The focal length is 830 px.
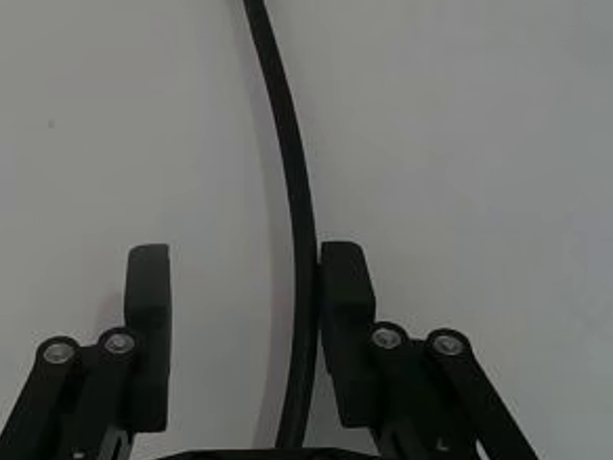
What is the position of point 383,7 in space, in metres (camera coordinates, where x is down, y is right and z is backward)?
(-0.053, 0.018, -0.197)

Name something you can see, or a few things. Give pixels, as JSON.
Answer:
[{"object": "thin matte data cable", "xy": [290, 139]}]

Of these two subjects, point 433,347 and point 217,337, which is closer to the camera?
point 433,347

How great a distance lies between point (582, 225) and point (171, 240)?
0.282 ft

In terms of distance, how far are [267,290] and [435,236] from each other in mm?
37

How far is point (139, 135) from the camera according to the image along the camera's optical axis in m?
0.193

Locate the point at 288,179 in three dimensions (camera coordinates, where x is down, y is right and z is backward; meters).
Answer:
(-0.011, -0.004, -0.178)

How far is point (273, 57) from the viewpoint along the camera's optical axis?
7.44 inches

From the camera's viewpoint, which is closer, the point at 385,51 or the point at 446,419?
the point at 446,419

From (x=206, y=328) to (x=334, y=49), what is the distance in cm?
7.1

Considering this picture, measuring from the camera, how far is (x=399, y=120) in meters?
0.185

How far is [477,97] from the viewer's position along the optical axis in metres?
0.187

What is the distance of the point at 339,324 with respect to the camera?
6.13 inches

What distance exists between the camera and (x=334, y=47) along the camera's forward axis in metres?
0.193

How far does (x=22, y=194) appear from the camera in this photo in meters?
0.188

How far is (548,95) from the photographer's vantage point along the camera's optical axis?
18.7cm

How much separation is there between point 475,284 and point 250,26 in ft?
0.259

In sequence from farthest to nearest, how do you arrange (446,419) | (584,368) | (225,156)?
1. (225,156)
2. (584,368)
3. (446,419)
